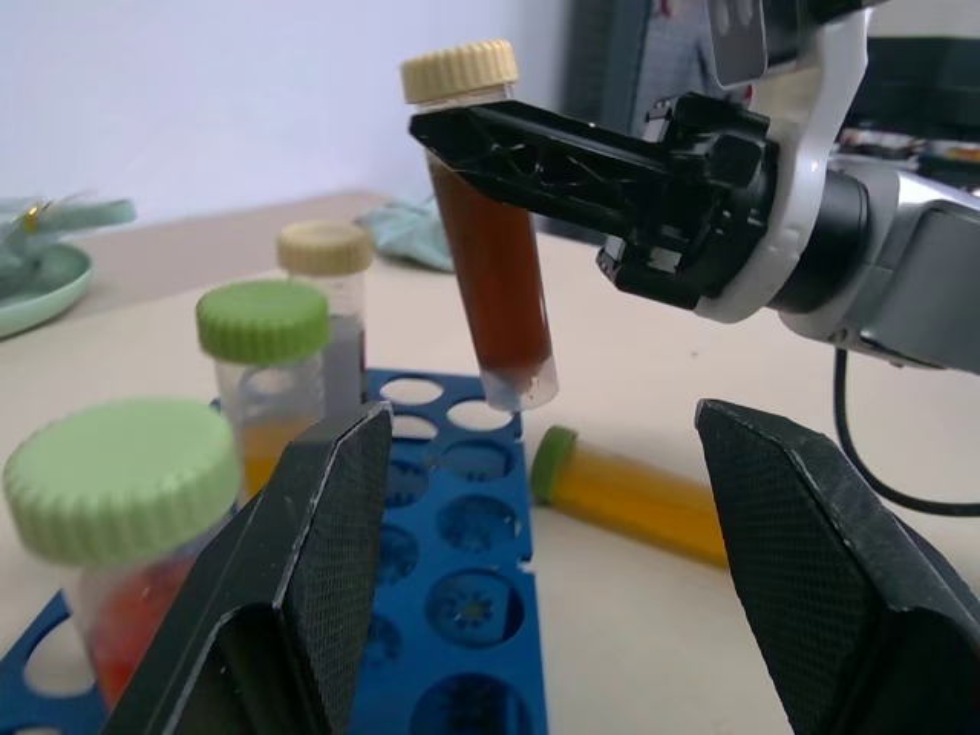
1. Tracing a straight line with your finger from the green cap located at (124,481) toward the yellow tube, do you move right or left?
right
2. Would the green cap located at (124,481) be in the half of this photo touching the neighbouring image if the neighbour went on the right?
no
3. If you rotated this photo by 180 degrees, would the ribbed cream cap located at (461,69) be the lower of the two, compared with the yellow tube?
yes
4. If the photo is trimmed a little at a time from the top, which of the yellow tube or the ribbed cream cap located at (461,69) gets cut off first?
the ribbed cream cap
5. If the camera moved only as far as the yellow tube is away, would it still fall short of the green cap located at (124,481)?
no
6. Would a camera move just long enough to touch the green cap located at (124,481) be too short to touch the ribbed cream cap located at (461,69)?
yes
